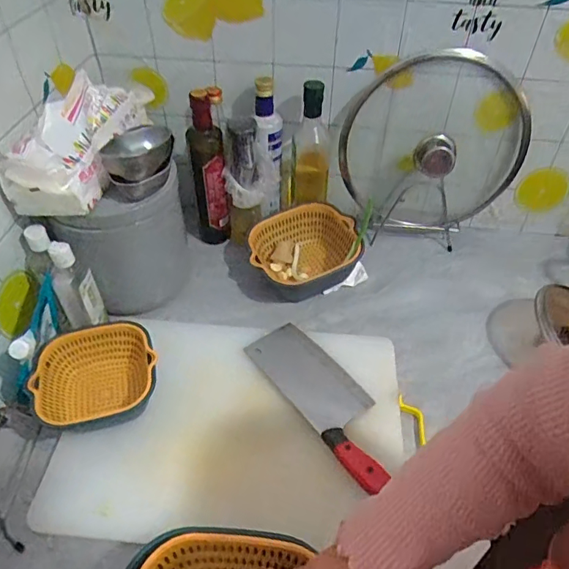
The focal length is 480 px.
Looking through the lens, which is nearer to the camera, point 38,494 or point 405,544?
point 405,544

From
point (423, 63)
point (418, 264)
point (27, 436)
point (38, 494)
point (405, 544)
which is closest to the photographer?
point (405, 544)

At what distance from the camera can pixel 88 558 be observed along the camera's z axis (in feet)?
1.777

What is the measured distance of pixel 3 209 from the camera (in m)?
0.612

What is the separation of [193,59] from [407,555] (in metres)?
0.733

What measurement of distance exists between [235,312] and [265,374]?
5.41 inches

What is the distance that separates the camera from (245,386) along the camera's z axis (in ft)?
2.228

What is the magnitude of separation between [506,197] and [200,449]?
70.4 centimetres

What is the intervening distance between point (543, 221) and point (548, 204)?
0.129 feet

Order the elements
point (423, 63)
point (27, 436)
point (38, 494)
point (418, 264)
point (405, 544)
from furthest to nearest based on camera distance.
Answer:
1. point (418, 264)
2. point (423, 63)
3. point (27, 436)
4. point (38, 494)
5. point (405, 544)

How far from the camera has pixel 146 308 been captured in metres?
0.752

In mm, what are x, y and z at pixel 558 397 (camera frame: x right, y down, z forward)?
(177, 73, 310)

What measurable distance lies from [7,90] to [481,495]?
0.675 m

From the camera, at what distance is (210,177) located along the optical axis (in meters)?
0.799

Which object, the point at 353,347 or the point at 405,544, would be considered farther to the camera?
the point at 353,347

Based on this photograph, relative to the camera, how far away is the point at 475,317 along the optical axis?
826mm

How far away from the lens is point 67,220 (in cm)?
63.1

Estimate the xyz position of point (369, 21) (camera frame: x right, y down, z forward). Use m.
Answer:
(0.123, -0.384, 0.696)

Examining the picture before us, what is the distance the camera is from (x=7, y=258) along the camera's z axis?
25.11 inches

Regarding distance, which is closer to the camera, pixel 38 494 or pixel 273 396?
pixel 38 494

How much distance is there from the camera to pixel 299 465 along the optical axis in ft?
1.959

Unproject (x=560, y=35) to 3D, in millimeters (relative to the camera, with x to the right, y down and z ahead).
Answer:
(417, -377, 721)

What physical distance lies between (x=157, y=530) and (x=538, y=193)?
0.844 metres
